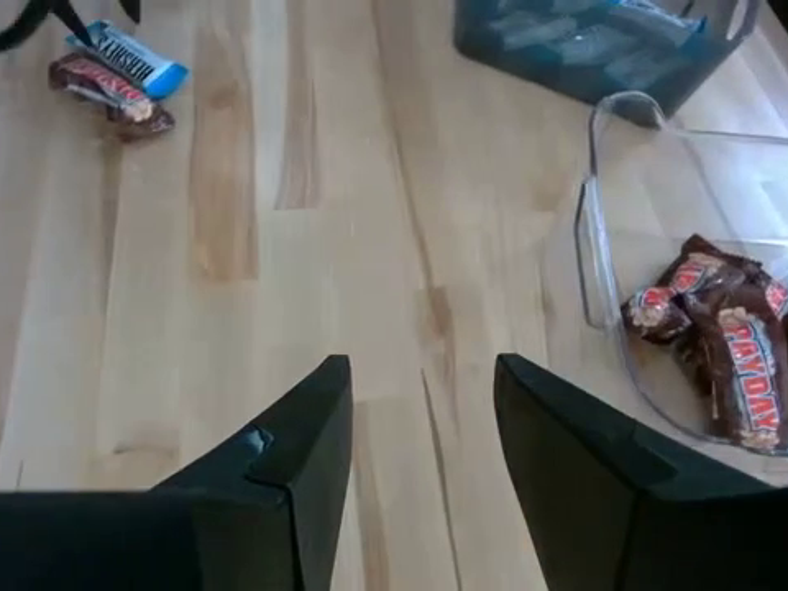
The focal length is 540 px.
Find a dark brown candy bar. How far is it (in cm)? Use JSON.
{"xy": [81, 76], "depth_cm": 35.1}
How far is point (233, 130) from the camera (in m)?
0.369
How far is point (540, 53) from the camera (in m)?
0.390
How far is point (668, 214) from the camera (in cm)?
36.1
